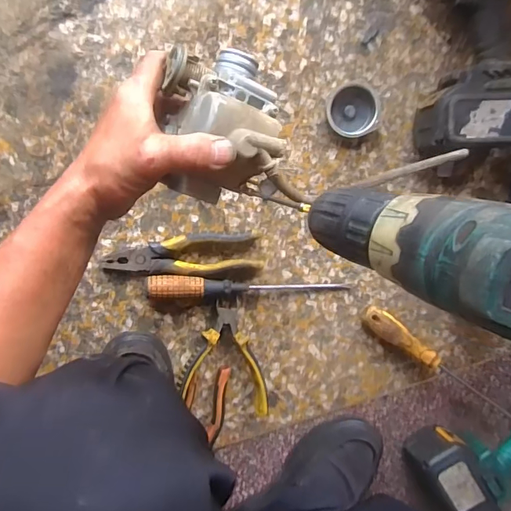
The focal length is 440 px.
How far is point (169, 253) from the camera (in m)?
0.53
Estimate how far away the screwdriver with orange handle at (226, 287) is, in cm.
54.3
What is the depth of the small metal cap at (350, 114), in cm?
52.0
